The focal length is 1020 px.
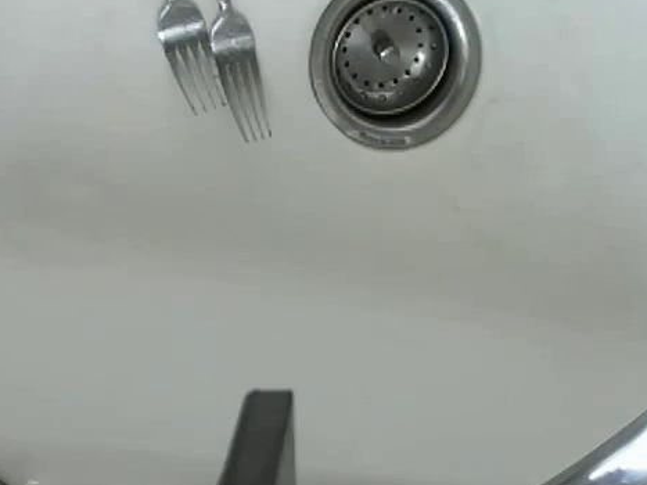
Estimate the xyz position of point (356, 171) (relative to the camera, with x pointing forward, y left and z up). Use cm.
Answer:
(66.9, -2.2, 4.6)

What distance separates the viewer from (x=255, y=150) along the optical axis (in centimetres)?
64.9

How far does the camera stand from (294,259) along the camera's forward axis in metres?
0.67

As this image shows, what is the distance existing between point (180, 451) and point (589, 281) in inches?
13.84

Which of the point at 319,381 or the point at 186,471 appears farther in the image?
the point at 319,381

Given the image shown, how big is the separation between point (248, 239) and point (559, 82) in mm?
231

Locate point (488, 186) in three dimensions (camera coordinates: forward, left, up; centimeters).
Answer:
(68.9, -11.2, 3.8)

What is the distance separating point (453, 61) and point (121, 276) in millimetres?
256

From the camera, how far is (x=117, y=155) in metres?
0.63

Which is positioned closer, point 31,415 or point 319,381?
point 31,415

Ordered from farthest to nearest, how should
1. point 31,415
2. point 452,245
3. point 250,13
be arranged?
1. point 452,245
2. point 250,13
3. point 31,415

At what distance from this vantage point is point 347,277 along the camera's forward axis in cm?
68.2

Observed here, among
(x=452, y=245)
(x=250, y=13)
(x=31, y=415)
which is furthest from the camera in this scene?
(x=452, y=245)

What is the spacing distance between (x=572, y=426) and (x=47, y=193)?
0.39 metres

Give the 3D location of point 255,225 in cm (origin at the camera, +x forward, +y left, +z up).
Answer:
(66.0, 4.3, 1.1)

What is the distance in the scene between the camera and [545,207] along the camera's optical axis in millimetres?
699

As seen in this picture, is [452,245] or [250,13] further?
[452,245]

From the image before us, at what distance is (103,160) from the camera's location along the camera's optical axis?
62.8 cm

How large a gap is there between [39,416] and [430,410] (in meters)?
0.29

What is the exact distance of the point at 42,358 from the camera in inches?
18.40

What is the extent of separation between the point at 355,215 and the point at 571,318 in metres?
0.18

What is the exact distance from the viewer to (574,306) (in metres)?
0.72

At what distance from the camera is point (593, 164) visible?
2.287ft
